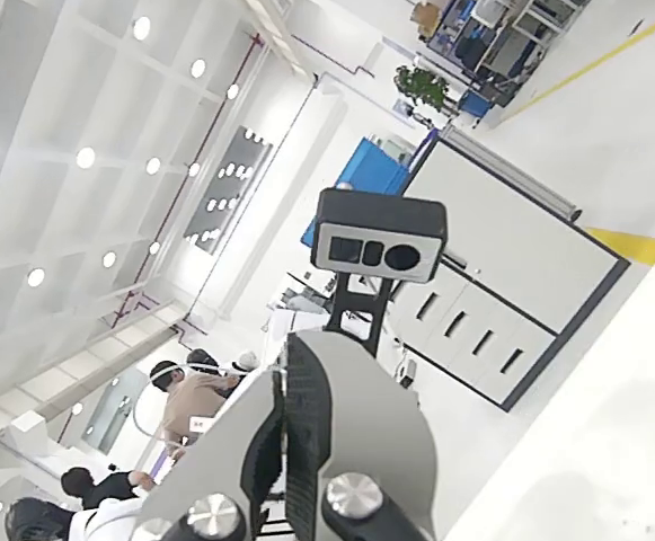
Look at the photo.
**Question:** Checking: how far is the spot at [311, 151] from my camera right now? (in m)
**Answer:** Approx. 6.80 metres

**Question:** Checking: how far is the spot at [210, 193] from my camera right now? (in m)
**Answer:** Approx. 6.77 metres

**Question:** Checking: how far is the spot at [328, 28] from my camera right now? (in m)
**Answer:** Approx. 6.94 metres

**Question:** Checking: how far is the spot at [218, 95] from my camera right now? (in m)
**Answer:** Approx. 6.87 metres

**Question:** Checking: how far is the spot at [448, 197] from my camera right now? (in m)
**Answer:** Approx. 2.28 metres

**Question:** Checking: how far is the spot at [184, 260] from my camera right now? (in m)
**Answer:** Approx. 6.66 metres

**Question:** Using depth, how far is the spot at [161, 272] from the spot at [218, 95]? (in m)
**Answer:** Approx. 2.26 metres

